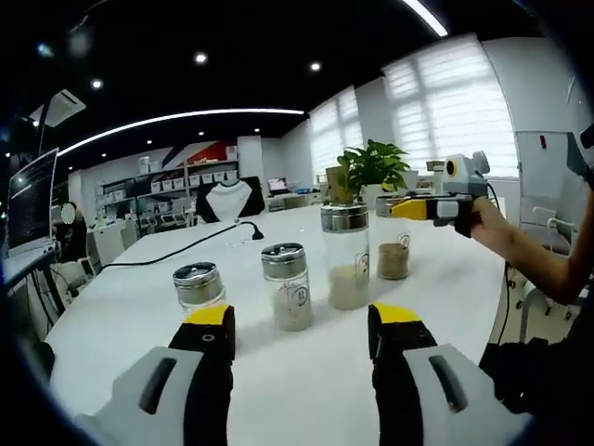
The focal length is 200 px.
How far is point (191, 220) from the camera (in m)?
2.929
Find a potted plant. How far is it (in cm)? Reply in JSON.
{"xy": [372, 171], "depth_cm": 91.1}
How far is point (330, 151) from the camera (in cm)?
375.1
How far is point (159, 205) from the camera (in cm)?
401.4
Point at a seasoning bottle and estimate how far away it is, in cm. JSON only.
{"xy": [283, 259], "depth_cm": 17.5}
